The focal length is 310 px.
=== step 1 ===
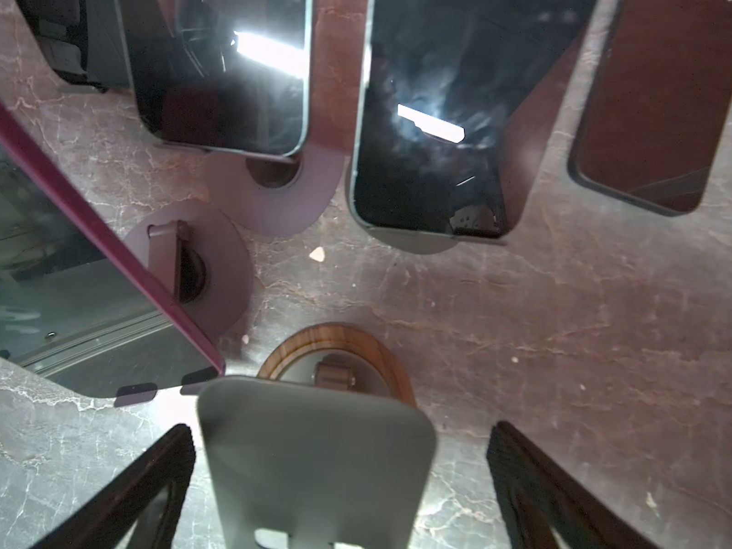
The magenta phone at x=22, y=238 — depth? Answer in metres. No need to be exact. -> 0.07 metres
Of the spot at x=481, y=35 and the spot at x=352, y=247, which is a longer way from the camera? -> the spot at x=352, y=247
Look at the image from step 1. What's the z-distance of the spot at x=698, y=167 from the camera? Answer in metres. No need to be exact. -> 0.19 metres
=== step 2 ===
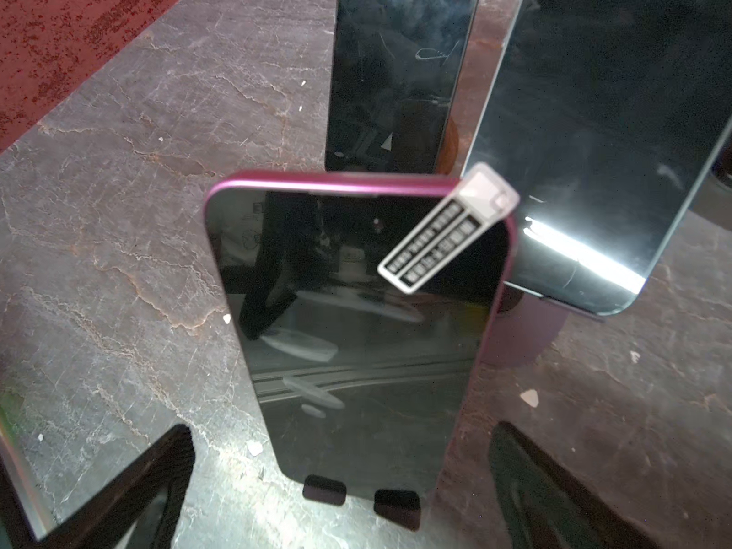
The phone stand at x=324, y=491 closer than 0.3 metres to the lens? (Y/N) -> Y
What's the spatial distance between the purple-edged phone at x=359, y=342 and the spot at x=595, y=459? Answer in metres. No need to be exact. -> 0.16 metres
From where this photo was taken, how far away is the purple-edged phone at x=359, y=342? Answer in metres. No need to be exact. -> 0.09 metres
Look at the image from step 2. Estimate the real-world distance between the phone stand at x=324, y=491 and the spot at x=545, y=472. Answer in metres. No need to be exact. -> 0.11 metres
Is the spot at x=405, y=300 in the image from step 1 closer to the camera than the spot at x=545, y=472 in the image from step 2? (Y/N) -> N
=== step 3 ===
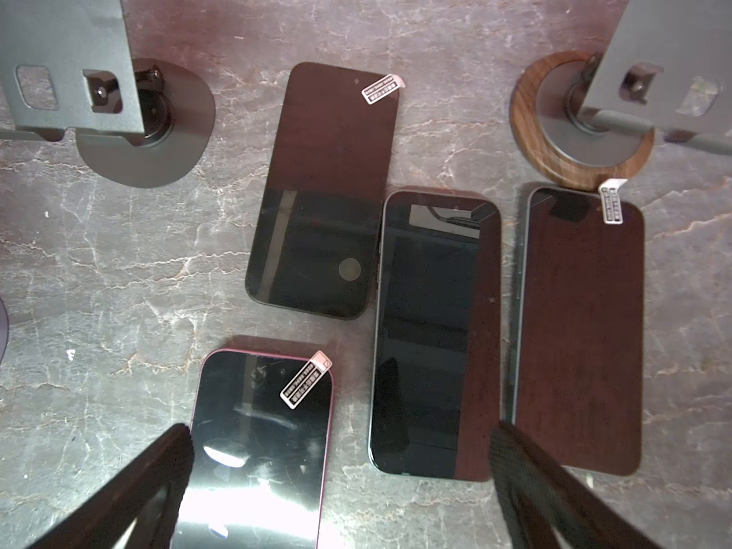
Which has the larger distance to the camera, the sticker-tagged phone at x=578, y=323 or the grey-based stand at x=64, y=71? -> the sticker-tagged phone
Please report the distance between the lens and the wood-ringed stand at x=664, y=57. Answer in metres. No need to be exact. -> 0.15 metres
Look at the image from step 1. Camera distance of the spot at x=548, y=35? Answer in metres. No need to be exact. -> 0.10 metres
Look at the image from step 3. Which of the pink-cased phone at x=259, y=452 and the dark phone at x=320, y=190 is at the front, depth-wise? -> the pink-cased phone
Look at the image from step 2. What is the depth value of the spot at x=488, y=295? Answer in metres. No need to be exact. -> 0.07 metres
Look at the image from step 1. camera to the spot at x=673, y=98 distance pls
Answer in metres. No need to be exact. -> 0.20 metres
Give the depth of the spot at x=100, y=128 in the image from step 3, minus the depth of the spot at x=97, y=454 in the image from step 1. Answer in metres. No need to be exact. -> -0.04 metres
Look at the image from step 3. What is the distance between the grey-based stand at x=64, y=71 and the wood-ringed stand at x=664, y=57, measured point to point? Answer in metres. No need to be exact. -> 0.27 metres
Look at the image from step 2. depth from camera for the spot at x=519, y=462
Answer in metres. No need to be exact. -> 0.08 metres
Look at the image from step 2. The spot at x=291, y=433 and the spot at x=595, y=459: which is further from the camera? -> the spot at x=595, y=459
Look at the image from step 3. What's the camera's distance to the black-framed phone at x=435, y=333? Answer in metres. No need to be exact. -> 0.18 metres
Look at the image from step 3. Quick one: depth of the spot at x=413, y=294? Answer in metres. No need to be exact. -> 0.18 metres
